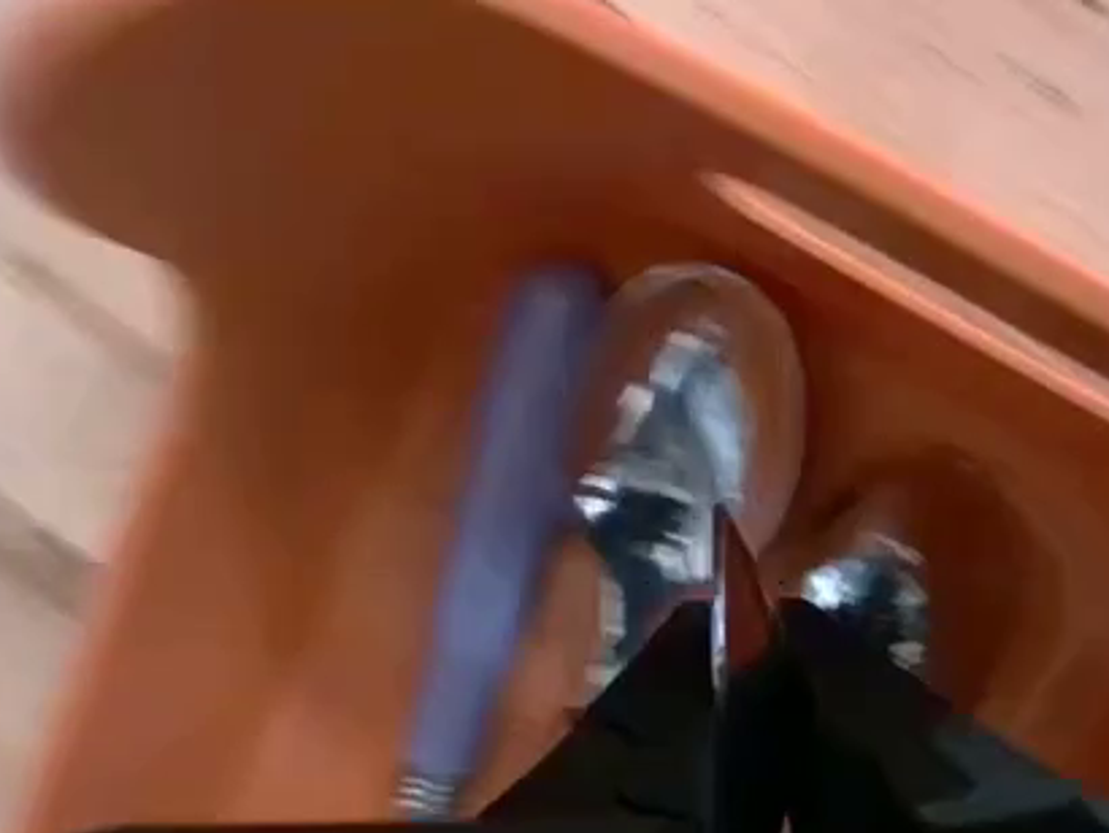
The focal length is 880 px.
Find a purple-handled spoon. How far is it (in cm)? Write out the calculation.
Position in the image: (493, 528)
Edges: (453, 533), (551, 554)
Size in the image = sqrt((551 - 453)^2 + (554 - 533)^2) = 100 px
Real size: about 1.6 cm
Depth = focal length * real size / size in the image = 880 * 1.6 / 100 = 14.1 cm
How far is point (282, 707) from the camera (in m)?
0.160
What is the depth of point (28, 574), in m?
0.180
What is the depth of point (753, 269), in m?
0.134
